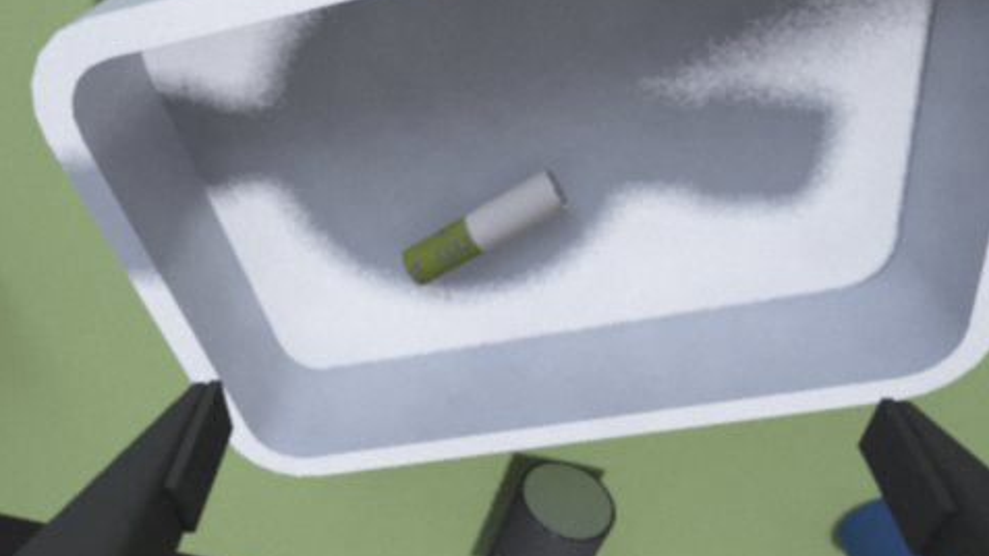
Q1. Lateral offset direction of the tray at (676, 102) relative to the TCP: left or right? Tell me briefly.
A1. Going by the photo, right.

Q2. tcp to the tray along the approach axis, how far
Give it in cm. Tell me briefly.
A2. Roughly 8.8 centimeters ahead of the tips.

Q3. Lateral shift needed to align the end effector with the battery at (486, 227)? Give it in cm. Tell me briefly.
A3. From here, 1.0 centimeters to the left.

